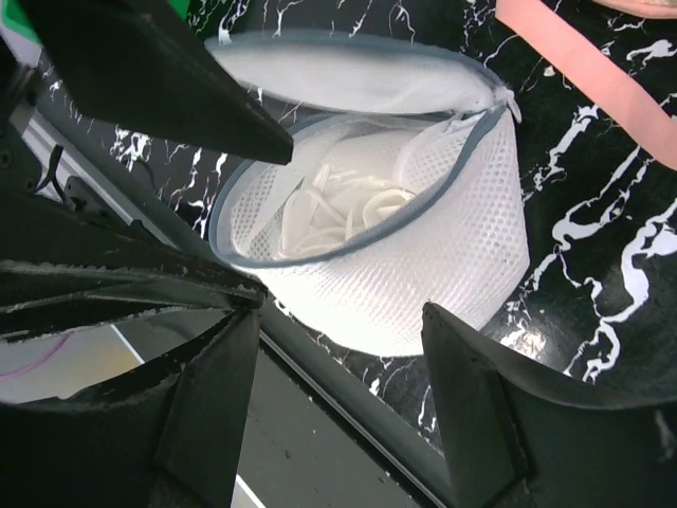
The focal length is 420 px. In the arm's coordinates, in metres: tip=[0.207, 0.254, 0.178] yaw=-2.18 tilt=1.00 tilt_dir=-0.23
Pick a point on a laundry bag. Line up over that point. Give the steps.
Laundry bag: pixel (398, 159)
Going straight down, the gripper lands at: (404, 300)
Offset right in the picture ≈ -0.021 m
Offset up in the picture ≈ 0.084 m
Picture right, in the arm's axes = (cos(yaw), sin(yaw)) = (cos(-2.18), sin(-2.18)) = (-0.572, -0.820)
Picture up, in the arm's axes = (-sin(yaw), cos(yaw)) = (0.820, -0.572)
Move = offset right × picture right + offset up × picture up = -0.021 × (-0.572, -0.820) + 0.084 × (0.820, -0.572) = (0.081, -0.031) m
Goal = tip + move = (0.207, 0.254) + (0.081, -0.031) = (0.288, 0.223) m
Distance to move = √(0.081² + (-0.031)²) = 0.087 m
Lined up already (within 0.02 m)? 0.087 ≥ 0.02, so no
